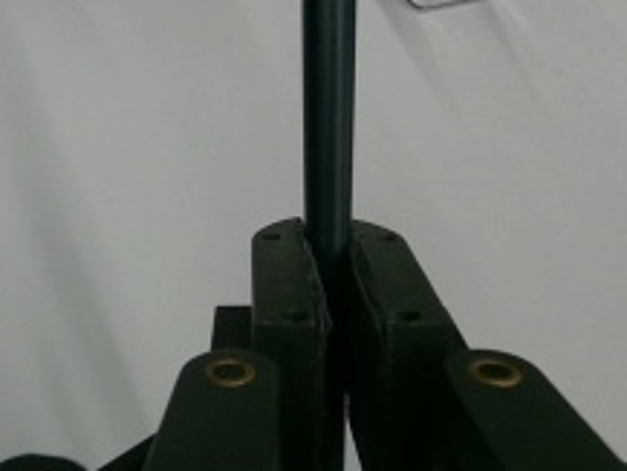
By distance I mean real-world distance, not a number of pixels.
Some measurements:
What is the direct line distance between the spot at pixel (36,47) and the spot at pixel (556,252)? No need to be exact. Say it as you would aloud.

Two hundred twelve millimetres

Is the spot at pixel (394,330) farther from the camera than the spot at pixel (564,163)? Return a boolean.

False

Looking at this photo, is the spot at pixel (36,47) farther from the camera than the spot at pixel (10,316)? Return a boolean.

True

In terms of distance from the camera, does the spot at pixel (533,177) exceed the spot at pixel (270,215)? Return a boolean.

True

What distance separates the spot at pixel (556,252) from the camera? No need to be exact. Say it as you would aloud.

Two hundred sixty-six millimetres

